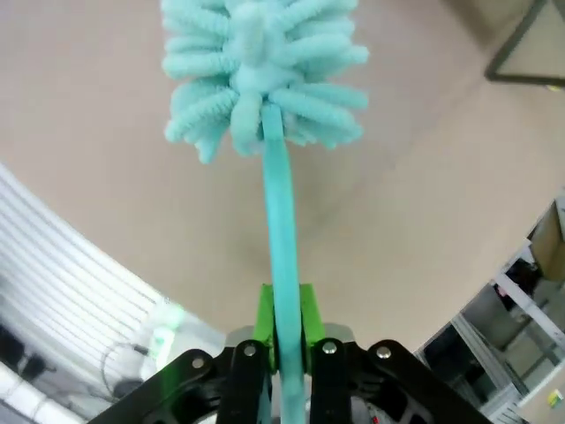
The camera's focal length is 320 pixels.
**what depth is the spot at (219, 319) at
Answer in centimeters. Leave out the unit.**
35.0

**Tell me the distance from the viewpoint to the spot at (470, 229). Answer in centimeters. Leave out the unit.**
32.8

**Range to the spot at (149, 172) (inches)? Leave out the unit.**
11.1

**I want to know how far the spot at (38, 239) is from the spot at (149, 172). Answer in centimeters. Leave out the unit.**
35.6

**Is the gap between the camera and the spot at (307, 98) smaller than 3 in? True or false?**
False.

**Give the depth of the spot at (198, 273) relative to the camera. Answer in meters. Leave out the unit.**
0.325

